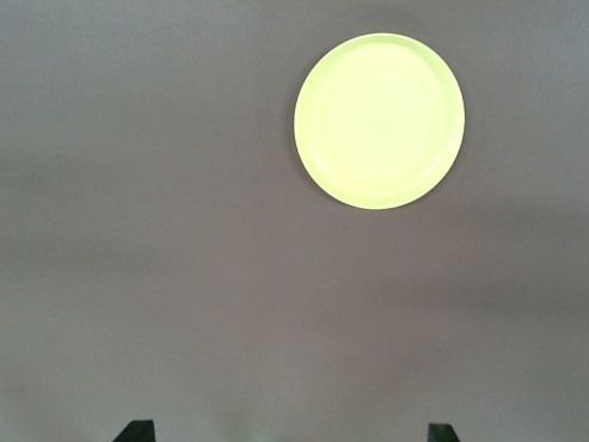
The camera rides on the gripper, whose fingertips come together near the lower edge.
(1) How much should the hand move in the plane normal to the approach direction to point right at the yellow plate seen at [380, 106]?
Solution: right: 7.4 cm; up: 19.5 cm
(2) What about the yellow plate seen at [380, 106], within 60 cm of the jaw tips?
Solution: yes
